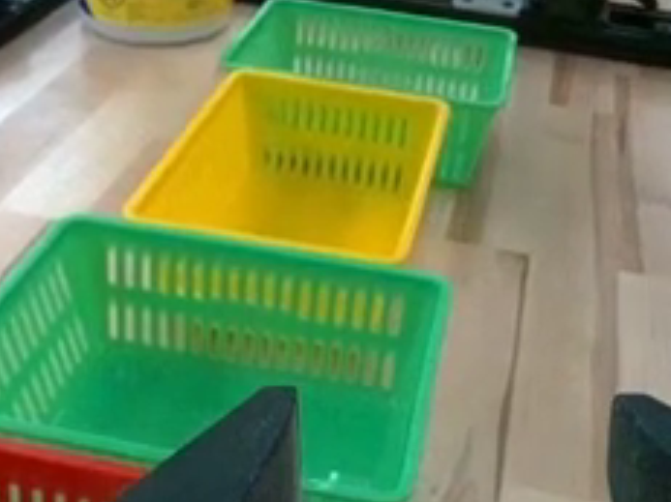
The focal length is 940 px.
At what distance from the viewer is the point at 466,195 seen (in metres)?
0.51

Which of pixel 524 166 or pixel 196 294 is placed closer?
pixel 196 294

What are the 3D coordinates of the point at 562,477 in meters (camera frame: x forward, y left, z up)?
(0.345, -0.085, -0.084)

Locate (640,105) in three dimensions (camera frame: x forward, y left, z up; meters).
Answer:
(0.623, -0.205, 0.097)

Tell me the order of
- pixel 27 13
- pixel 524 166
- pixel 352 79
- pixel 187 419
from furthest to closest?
pixel 27 13 → pixel 352 79 → pixel 524 166 → pixel 187 419

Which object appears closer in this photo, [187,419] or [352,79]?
[187,419]

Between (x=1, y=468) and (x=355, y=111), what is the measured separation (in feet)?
0.90

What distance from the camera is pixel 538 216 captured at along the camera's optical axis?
500mm

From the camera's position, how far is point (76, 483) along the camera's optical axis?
266mm

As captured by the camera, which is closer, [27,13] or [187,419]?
[187,419]

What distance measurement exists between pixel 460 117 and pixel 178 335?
196 millimetres

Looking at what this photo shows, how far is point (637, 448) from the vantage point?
95 mm

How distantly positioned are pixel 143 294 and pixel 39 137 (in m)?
0.20

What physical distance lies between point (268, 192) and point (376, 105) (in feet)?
0.24

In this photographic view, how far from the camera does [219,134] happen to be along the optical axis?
1.508ft

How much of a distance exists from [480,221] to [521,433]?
0.508 ft

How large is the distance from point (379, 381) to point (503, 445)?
5.4 cm

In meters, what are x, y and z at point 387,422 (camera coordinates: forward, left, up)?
(0.361, -0.021, -0.066)

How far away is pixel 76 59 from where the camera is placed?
625 millimetres

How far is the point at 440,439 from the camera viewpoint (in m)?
0.36

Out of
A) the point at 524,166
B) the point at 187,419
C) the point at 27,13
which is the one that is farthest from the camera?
the point at 27,13

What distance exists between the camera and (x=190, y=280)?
36.5cm

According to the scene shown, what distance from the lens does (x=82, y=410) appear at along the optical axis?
358 millimetres
